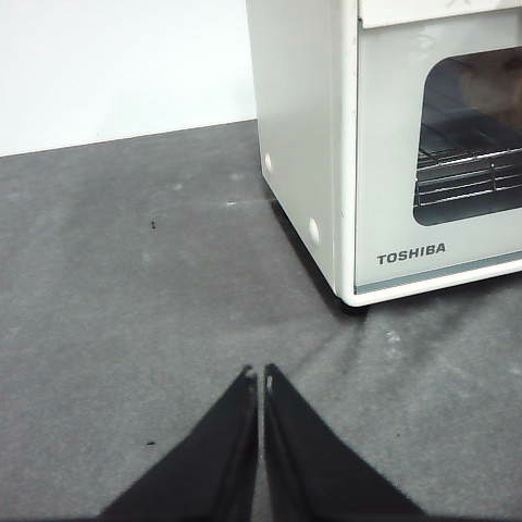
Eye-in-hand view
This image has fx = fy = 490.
Q: In the left-right direction, how far is the TOSHIBA logo at (417, 252) from the fingers, in cm?
A: 8.9 cm to the right
Q: How far must the jaws travel forward to reach the level of the TOSHIBA logo at (417, 252), in cm?
A: Approximately 15.1 cm
